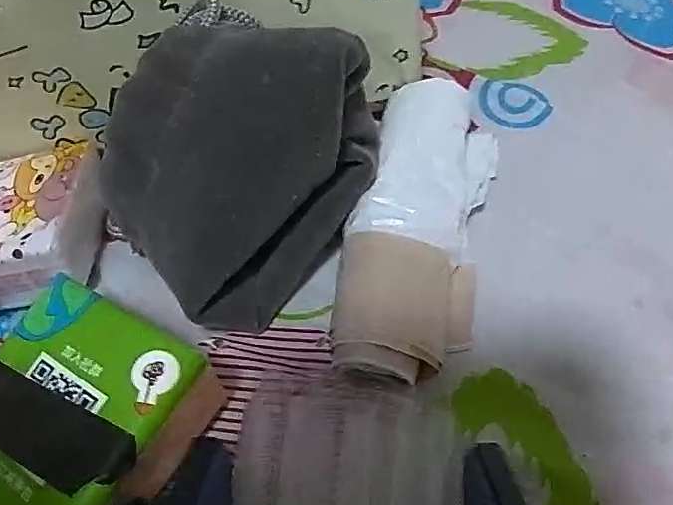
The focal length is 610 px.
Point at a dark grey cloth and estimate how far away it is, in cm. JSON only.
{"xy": [242, 139], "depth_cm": 13.3}
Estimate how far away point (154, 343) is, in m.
0.13
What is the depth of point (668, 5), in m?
0.23
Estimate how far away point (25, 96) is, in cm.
16.6
